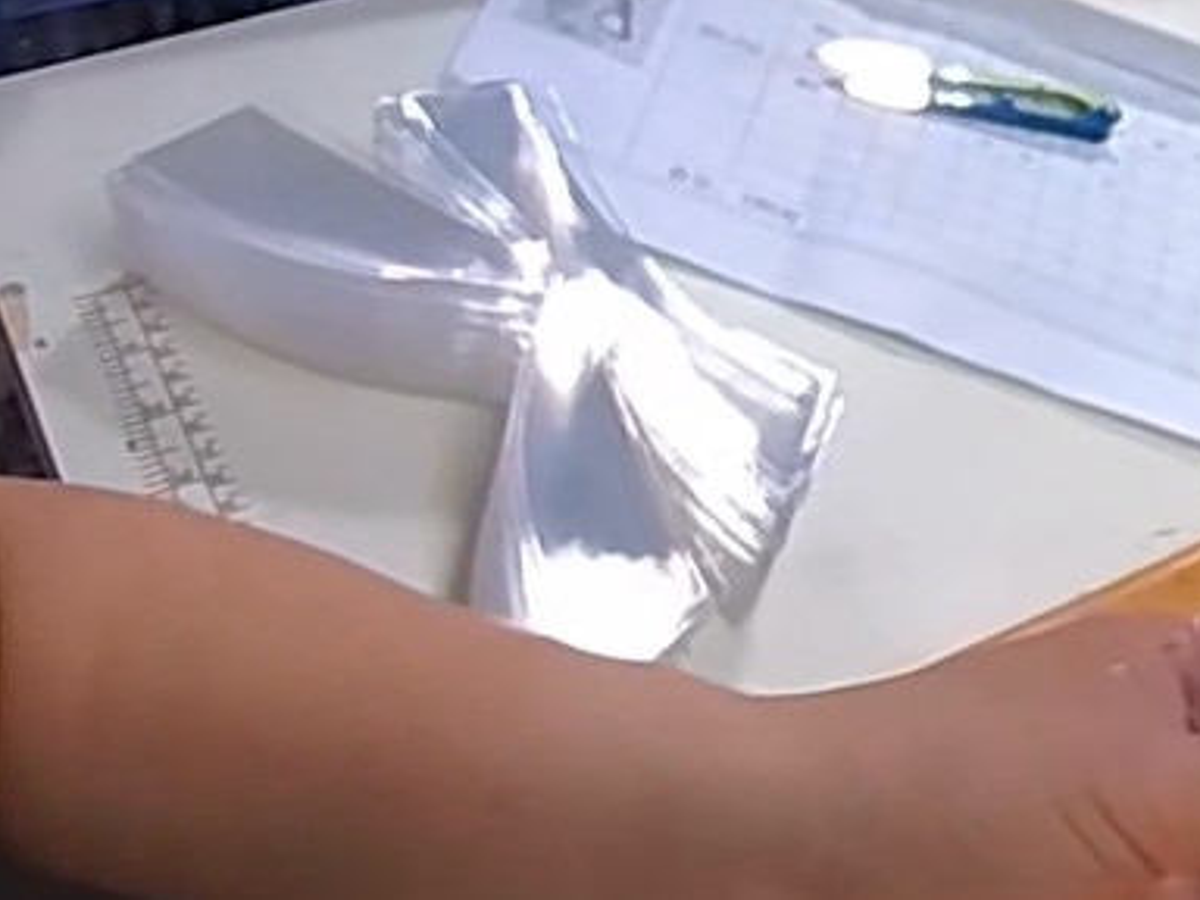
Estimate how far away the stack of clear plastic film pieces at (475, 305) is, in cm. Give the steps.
Edges: (216, 118), (744, 620)
Physical size ~ 22.8 cm
Apparent size = sqrt((744 - 216)**2 + (620 - 118)**2) = 729 px
Focal length ~ 1770 px
Depth = focal length * physical size / apparent size = 1770 * 22.8 / 729 = 55.4 cm
